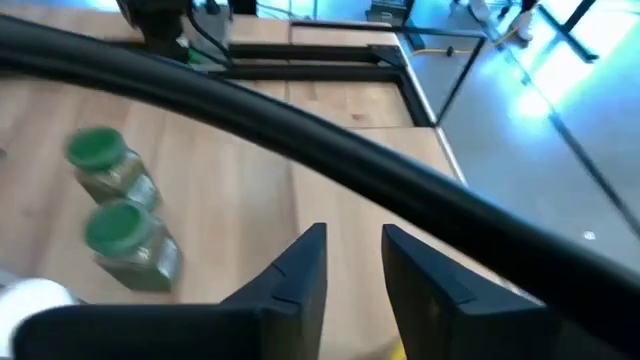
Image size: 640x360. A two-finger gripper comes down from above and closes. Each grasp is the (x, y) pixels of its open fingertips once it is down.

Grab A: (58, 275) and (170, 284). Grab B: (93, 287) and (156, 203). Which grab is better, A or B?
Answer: B

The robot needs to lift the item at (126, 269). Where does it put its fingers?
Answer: [[74, 279], [179, 212]]

